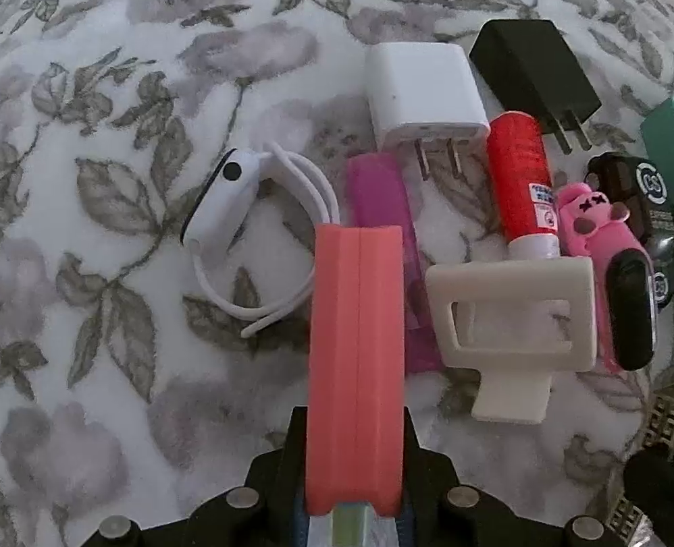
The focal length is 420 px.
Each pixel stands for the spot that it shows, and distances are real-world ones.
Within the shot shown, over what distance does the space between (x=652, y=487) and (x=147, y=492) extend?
168 millimetres

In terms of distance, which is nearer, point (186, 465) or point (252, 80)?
point (186, 465)

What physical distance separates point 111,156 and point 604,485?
246mm

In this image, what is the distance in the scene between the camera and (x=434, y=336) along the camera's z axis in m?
0.13

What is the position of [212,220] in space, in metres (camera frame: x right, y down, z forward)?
(-0.036, -0.016, 0.116)

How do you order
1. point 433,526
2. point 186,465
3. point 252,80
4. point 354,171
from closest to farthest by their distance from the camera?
1. point 433,526
2. point 186,465
3. point 354,171
4. point 252,80

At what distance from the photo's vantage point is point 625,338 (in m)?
0.11

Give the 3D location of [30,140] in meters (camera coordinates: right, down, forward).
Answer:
(-0.153, -0.071, 0.159)

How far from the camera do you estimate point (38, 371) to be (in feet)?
0.42

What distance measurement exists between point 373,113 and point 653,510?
16.7 centimetres

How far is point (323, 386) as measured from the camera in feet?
0.28

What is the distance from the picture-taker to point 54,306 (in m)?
0.14

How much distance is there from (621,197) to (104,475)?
227 millimetres

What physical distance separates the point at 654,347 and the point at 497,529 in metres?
0.09

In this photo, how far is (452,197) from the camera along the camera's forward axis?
15.3 cm

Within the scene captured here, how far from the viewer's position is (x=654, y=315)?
10.2 centimetres

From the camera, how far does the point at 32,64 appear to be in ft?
0.57

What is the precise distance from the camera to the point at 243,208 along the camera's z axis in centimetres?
12.8

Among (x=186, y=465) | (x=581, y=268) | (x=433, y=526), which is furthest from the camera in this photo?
(x=186, y=465)

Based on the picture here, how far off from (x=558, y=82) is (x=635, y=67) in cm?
11.1

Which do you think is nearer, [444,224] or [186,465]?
[186,465]

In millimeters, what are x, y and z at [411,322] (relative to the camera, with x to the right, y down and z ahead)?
(25, 16, 135)

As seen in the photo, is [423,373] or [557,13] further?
[557,13]
